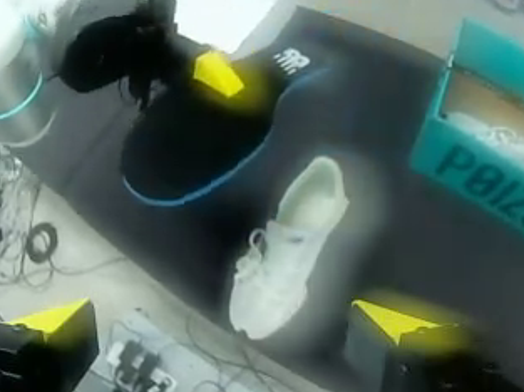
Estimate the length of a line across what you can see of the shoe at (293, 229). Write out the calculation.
Actual span ≈ 27.8 cm
Edges: (247, 334), (326, 158)
Span in the image = √((326 - 247)² + (334 - 158)²) = 193 px
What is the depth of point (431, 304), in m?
0.48
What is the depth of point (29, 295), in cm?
143.4
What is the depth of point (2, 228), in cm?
161.5
